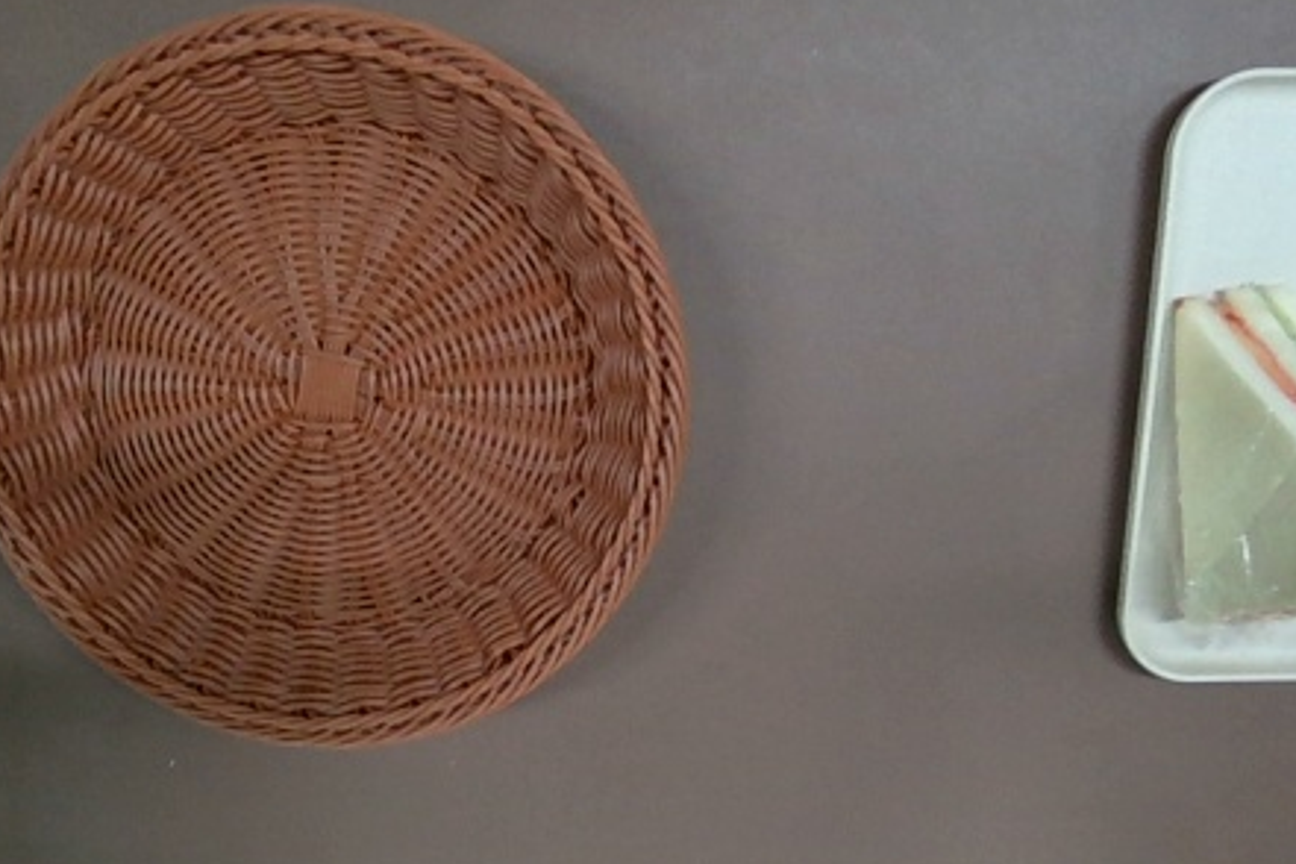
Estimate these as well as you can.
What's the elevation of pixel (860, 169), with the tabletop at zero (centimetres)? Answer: about 0.0 cm
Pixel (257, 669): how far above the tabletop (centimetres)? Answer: about 3.4 cm
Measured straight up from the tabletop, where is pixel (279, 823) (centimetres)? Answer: about 0.0 cm
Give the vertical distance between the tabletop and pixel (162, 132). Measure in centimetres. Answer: about 3.1 cm
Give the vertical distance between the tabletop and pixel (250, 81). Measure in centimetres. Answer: about 3.9 cm
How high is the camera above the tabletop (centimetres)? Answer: about 50.2 cm
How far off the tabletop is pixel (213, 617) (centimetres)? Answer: about 2.1 cm
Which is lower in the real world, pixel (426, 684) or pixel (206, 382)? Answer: pixel (206, 382)
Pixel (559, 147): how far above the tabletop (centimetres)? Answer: about 5.8 cm
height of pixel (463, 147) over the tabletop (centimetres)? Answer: about 2.1 cm
